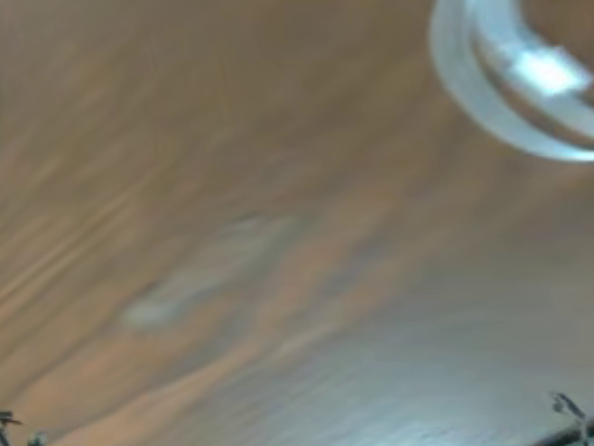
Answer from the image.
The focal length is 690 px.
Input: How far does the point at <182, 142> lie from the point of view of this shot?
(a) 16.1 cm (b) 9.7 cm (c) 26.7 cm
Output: c
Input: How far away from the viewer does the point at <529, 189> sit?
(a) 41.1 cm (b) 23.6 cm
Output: b
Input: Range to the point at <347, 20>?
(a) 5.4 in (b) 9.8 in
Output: b
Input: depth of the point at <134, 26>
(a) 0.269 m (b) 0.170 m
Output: a
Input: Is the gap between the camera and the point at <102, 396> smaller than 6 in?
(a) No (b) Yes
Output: a
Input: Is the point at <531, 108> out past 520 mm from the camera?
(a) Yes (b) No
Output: b
